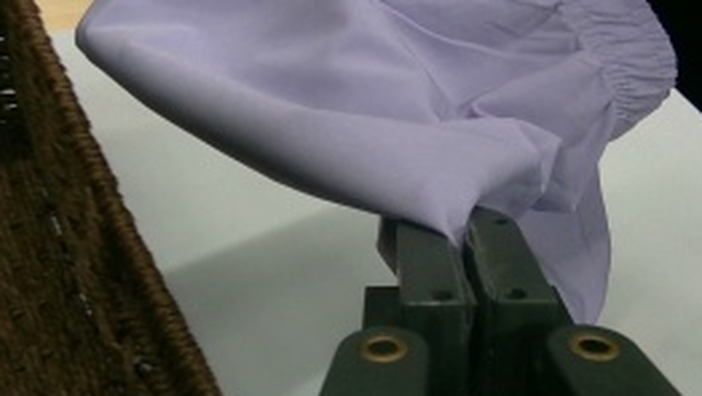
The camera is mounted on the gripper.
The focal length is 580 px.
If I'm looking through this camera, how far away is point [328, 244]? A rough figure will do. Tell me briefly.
Point [328, 244] appears at a camera distance of 37 centimeters.
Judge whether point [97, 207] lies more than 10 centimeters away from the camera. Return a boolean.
True
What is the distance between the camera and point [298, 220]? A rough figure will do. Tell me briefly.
Relative to the camera, point [298, 220] sits at a depth of 37 centimeters.
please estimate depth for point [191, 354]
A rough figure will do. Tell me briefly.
Point [191, 354] lies at roughly 19 centimeters from the camera.
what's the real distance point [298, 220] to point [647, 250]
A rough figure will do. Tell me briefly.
As the crow flies, point [298, 220] to point [647, 250] is 28 centimeters.
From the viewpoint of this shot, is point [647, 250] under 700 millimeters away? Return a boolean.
True
